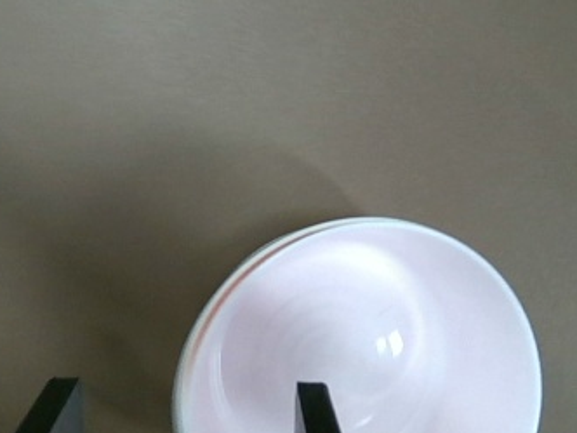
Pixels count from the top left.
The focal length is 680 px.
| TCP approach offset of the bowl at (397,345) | 8.4cm |
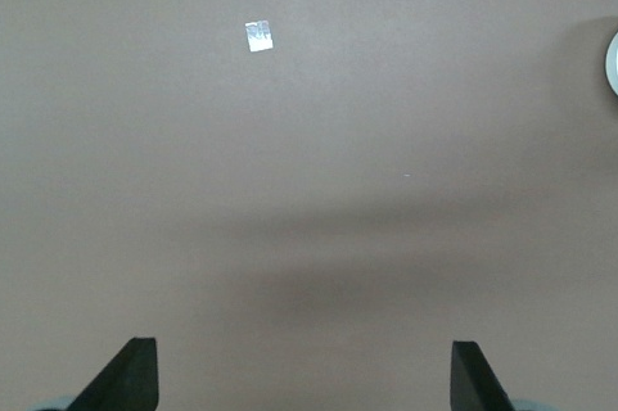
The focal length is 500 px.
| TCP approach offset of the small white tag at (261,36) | 37.9cm |
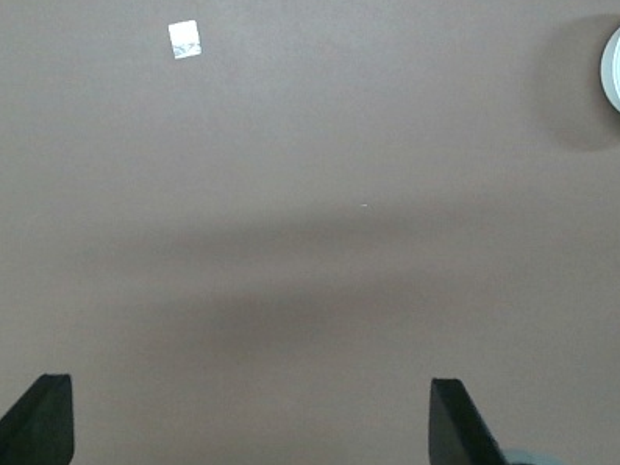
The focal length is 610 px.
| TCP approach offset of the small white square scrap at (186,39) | 38.3cm |
